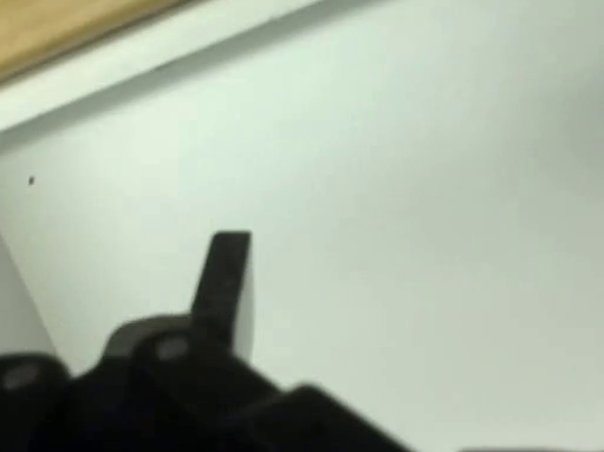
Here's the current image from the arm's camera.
Q: Can you tell how far the spot at pixel (180,177) is from the camera? A rough figure will do.
A: 35 centimeters
Q: Please tell me the depth of the spot at pixel (465,272) as seen from the camera. A rough figure will do.
A: 33 centimeters
Q: Where along the depth axis is the spot at pixel (453,69), counting from the camera? A rough figure will do.
A: 31 centimeters
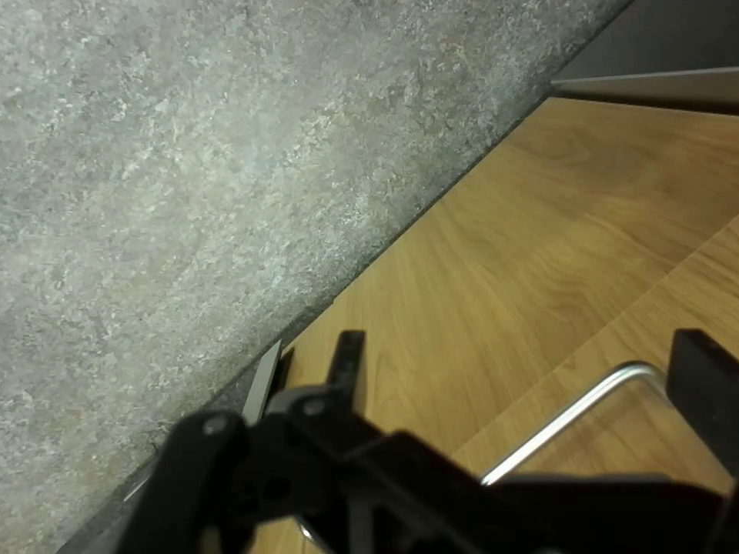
Q: Can you tell how far the spot at pixel (610,45) is from the camera? A rough figure will do.
A: 70 centimeters
Q: Please tell me the depth of the bottom cabinet at (482,292) as seen from the camera. A rough figure will do.
A: 53 centimeters
Q: Where along the depth axis is the spot at pixel (342,265), counting from the camera? A rough figure will do.
A: 100 centimeters
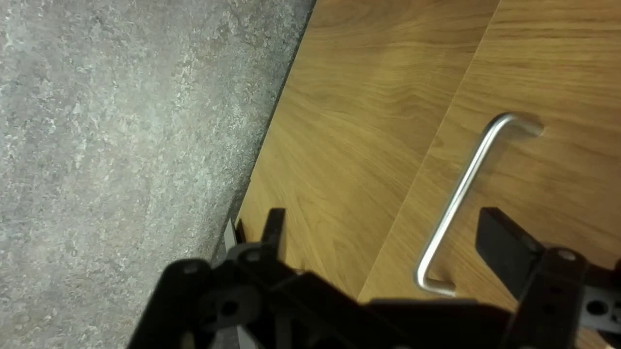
Q: Can you tell how far the spot at pixel (559,188) is from the camera? A rough figure will do.
A: 18 centimeters
Q: Please tell me the depth of the spot at pixel (245,230) as seen from the camera. A rough figure will do.
A: 78 centimeters
Q: Where along the depth axis is the silver bar handle at (455,205), counting from the camera? A rough figure will do.
A: 20 centimeters
